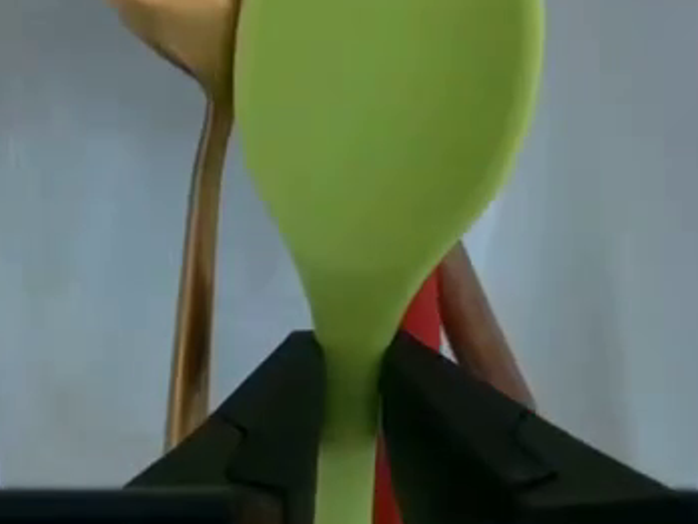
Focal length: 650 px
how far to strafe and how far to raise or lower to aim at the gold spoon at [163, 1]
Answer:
Left by 0.03 m; up by 0.06 m
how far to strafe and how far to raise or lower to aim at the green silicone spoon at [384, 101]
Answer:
Right by 0.00 m; up by 0.04 m
